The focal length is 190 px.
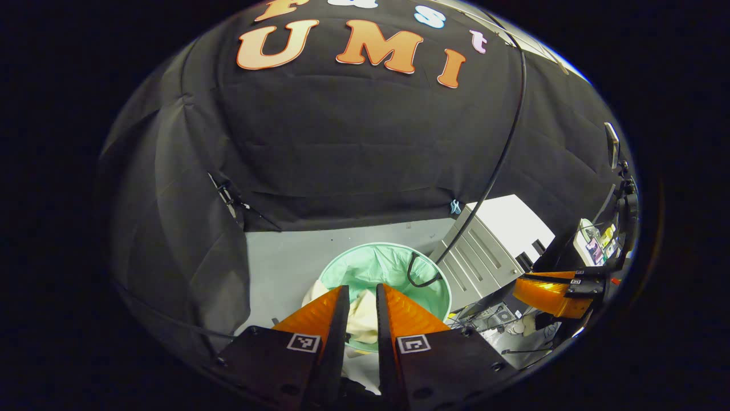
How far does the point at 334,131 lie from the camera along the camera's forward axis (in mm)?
674

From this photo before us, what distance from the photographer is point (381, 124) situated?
2.240ft

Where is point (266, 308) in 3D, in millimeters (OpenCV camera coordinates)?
(-502, 582, 698)

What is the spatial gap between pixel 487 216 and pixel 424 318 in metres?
0.722

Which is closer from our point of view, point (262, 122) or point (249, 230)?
point (262, 122)

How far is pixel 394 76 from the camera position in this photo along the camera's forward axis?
52.3cm

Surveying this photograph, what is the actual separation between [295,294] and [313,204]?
22.07 inches

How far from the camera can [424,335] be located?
0.205 ft

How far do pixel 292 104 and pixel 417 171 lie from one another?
2.292ft

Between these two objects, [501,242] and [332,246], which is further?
[332,246]

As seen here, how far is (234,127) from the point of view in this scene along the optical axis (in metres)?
0.556

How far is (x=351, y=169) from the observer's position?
0.836m

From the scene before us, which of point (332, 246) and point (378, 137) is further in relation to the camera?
point (332, 246)

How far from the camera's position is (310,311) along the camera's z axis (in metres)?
0.093

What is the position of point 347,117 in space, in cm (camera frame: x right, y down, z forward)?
(-6.9, -40.3, 63.7)

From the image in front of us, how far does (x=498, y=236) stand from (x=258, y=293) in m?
1.157

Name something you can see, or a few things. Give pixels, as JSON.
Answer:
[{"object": "cream garment", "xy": [362, 317]}, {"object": "round laundry hamper", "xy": [381, 248]}, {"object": "black cable", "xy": [502, 155]}, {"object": "grey drawer cabinet", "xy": [478, 260]}]

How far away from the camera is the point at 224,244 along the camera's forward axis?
66.6 cm
